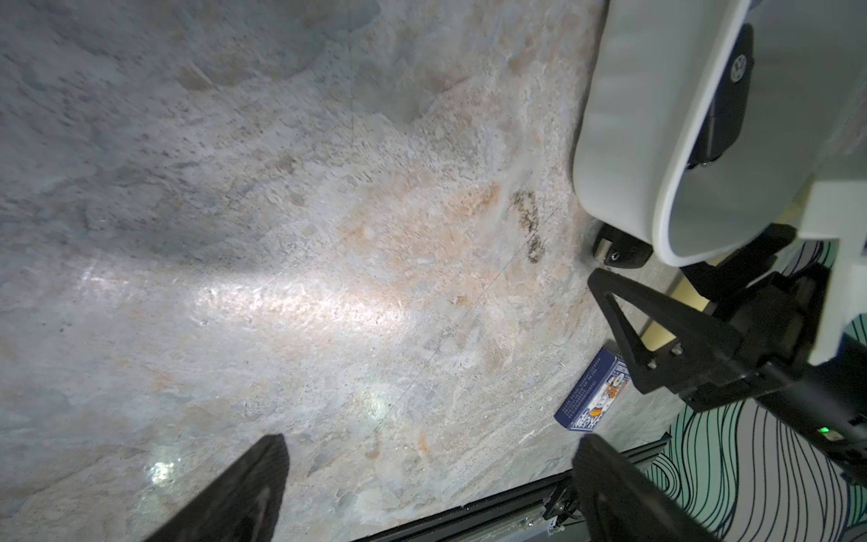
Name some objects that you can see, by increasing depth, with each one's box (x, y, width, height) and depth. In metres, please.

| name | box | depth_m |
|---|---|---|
| white plastic bin | [573, 0, 294, 266] | 0.127 |
| blue small box | [555, 347, 75, 85] | 0.306 |

